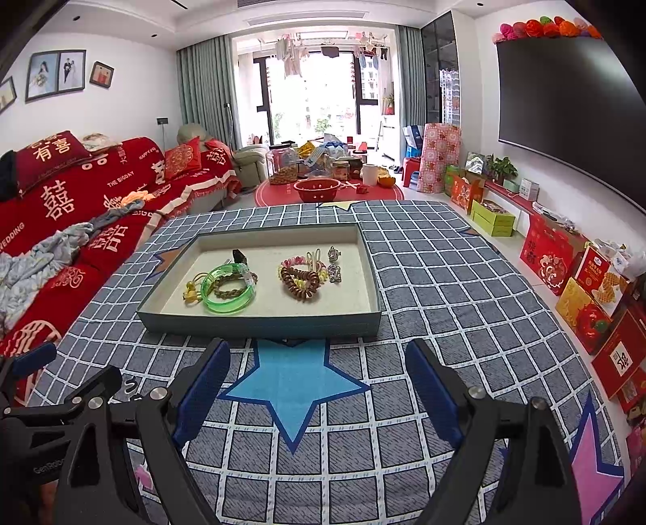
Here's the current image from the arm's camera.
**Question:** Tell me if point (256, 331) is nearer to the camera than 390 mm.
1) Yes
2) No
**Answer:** 1)

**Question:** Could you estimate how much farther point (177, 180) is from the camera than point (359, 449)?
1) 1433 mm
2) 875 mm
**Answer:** 1)

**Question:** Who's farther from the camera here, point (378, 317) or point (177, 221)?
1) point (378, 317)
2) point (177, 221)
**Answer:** 2)

